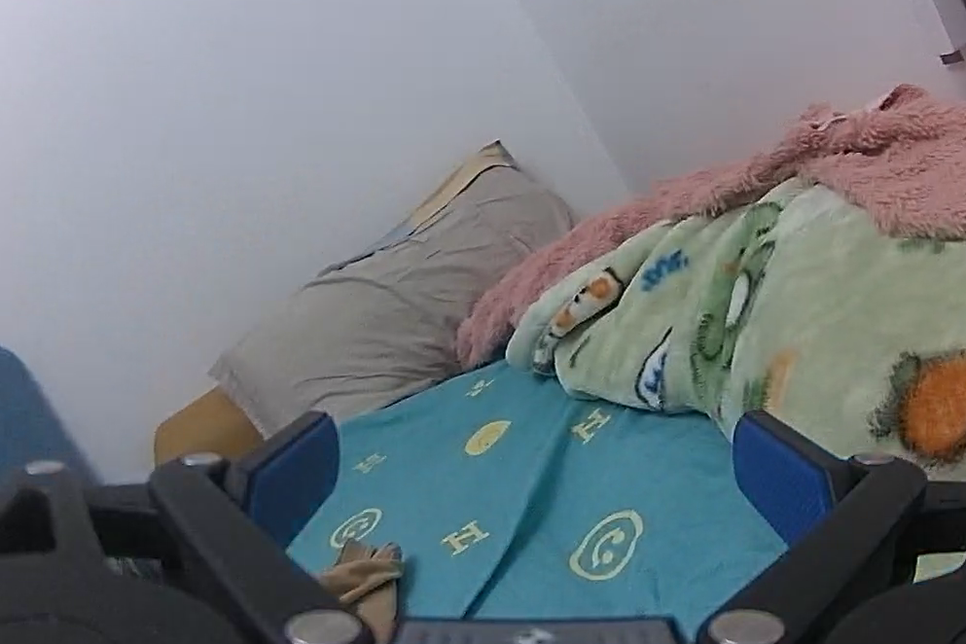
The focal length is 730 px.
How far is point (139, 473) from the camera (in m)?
1.304
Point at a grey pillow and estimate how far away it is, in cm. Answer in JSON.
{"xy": [366, 334], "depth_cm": 118.2}
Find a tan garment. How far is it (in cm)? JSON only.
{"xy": [360, 580], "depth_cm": 60.4}
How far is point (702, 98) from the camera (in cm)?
105.3
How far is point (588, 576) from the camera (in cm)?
53.3
